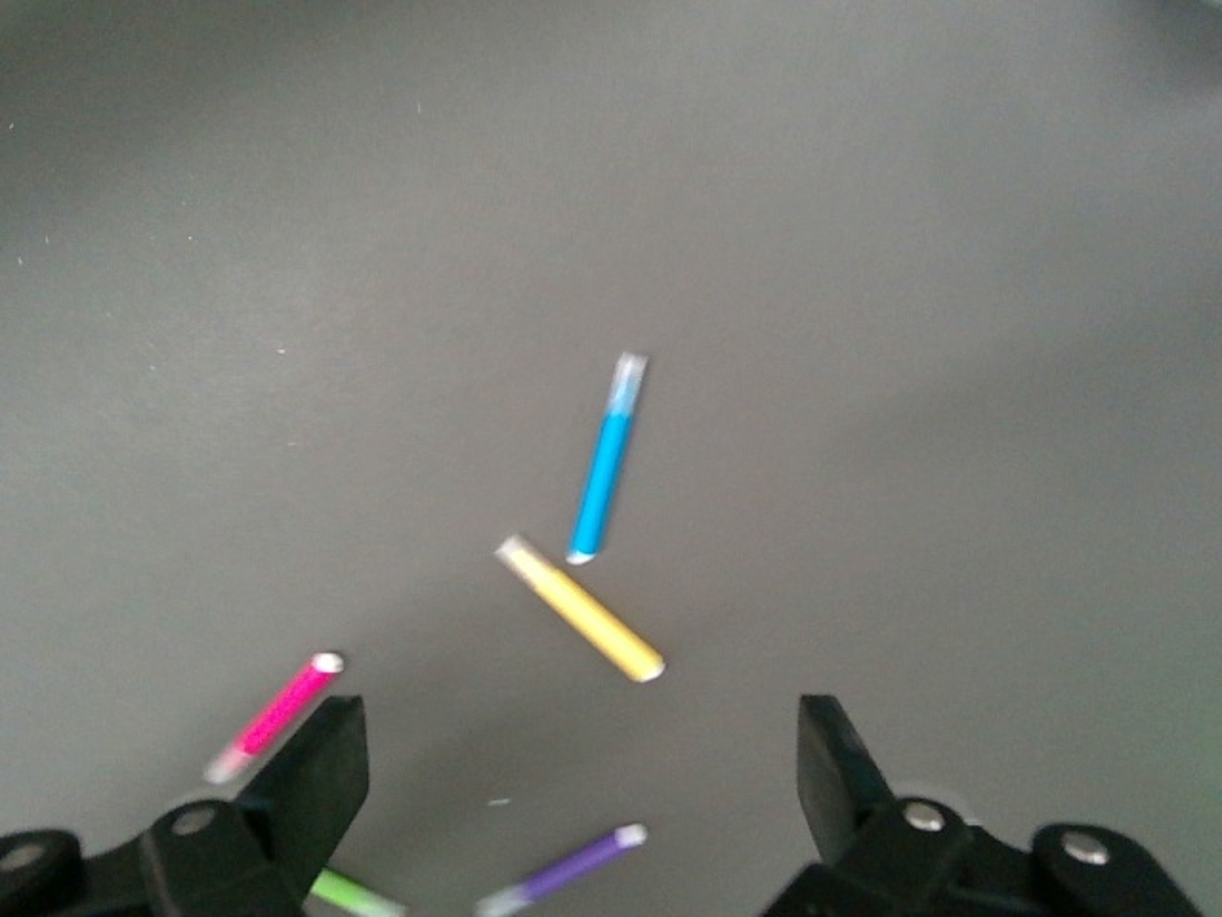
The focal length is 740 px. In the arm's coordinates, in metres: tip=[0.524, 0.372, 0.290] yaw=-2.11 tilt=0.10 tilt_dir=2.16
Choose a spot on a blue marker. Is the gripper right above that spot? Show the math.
Blue marker: at (604, 463)
Where the gripper would land: (614, 461)
Gap right in the image: about -0.006 m
Gap up in the image: about -0.001 m
Image right, in the arm's axes = (cos(yaw), sin(yaw)) = (cos(-2.11), sin(-2.11)) = (-0.513, -0.858)
Image up, in the arm's axes = (-sin(yaw), cos(yaw)) = (0.858, -0.513)
Move = gap right * image right + gap up * image up = -0.006 * (-0.513, -0.858) + (-0.001) * (0.858, -0.513) = (0.002, 0.006) m
New position = tip + move = (0.524, 0.372) + (0.002, 0.006) = (0.526, 0.378) m
Length of the move = sqrt(0.002^2 + 0.006^2) = 0.006 m
Lined up (within 0.02 m)? 0.006 < 0.02, so yes
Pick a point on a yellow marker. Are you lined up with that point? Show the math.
Yellow marker: at (581, 608)
Where the gripper would land: (614, 461)
Gap right in the image: about -0.022 m
Gap up in the image: about -0.097 m
Image right, in the arm's axes = (cos(yaw), sin(yaw)) = (cos(-2.11), sin(-2.11)) = (-0.513, -0.858)
Image up, in the arm's axes = (-sin(yaw), cos(yaw)) = (0.858, -0.513)
Move = gap right * image right + gap up * image up = -0.022 * (-0.513, -0.858) + (-0.097) * (0.858, -0.513) = (-0.072, 0.069) m
New position = tip + move = (0.524, 0.372) + (-0.072, 0.069) = (0.452, 0.441) m
Length of the move = sqrt((-0.072)^2 + 0.069^2) = 0.100 m
Lined up (within 0.02 m)? 0.100 >= 0.02, so no
